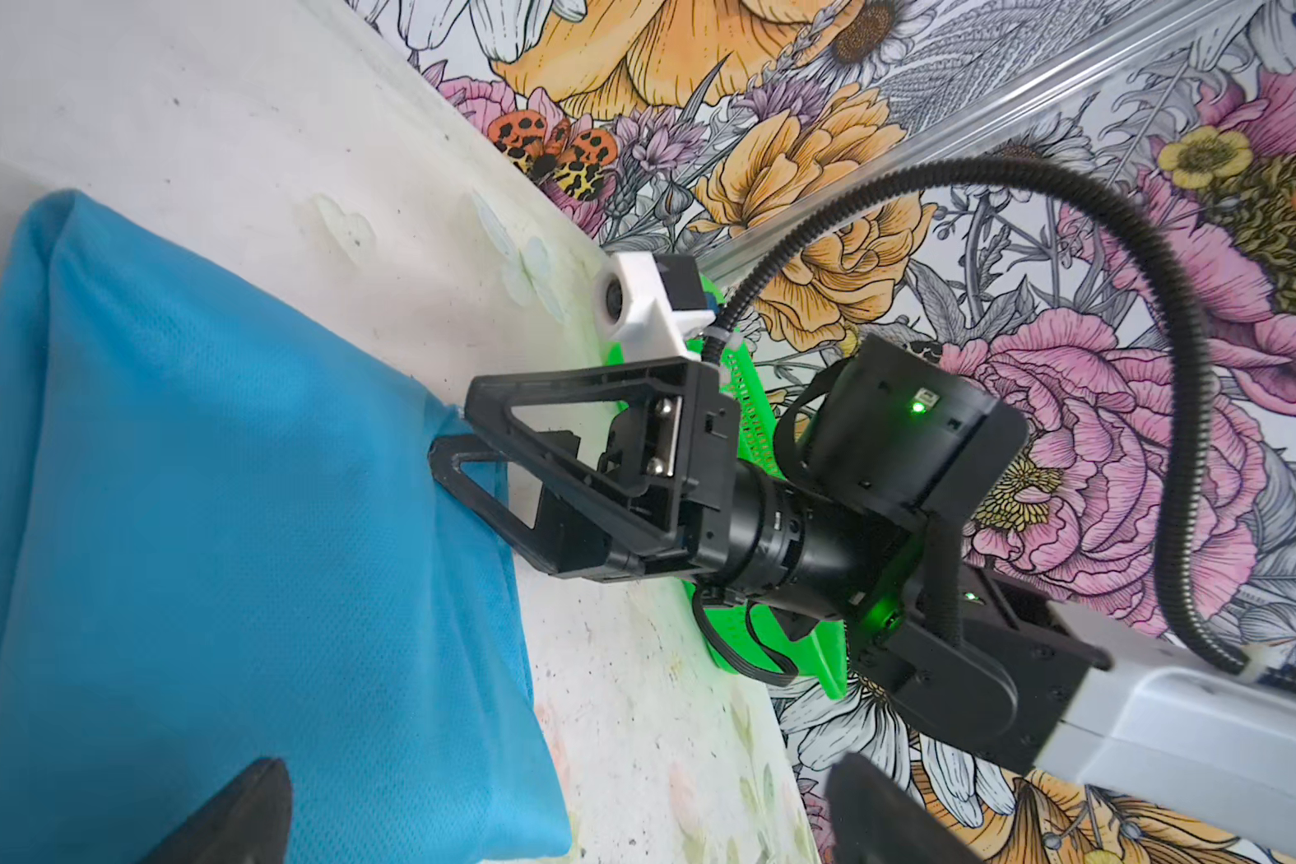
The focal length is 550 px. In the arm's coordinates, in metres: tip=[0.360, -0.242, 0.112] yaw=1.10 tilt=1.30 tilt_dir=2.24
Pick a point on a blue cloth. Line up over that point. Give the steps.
Blue cloth: pixel (228, 454)
Going straight down, the gripper lands at: (222, 824)
Offset right in the picture ≈ -0.037 m
Offset up in the picture ≈ 0.083 m
Picture right, in the arm's axes = (cos(yaw), sin(yaw)) = (cos(1.10), sin(1.10)) = (0.454, 0.891)
Picture up, in the arm's axes = (-sin(yaw), cos(yaw)) = (-0.891, 0.454)
Move = offset right · picture right + offset up · picture up = -0.037 · (0.454, 0.891) + 0.083 · (-0.891, 0.454) = (-0.091, 0.005) m
Goal = tip + move = (0.360, -0.242) + (-0.091, 0.005) = (0.269, -0.237) m
Length of the move = √((-0.091)² + 0.005²) = 0.091 m
Lined up before the move (within 0.02 m)? 0.091 ≥ 0.02, so no
